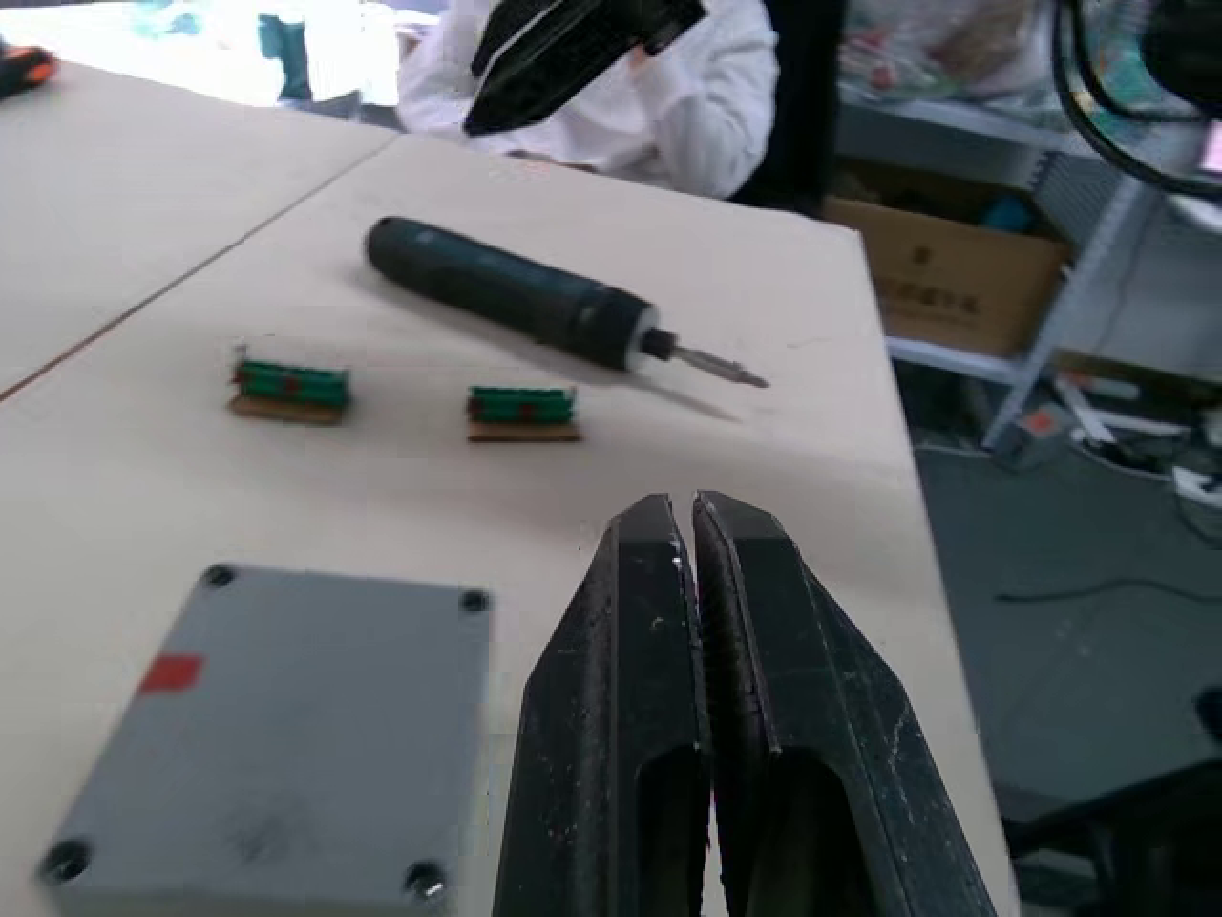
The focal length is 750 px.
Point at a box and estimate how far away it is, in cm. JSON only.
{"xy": [287, 736], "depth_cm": 15.5}
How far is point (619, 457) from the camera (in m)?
0.34
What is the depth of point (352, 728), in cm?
15.9
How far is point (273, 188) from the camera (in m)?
0.49
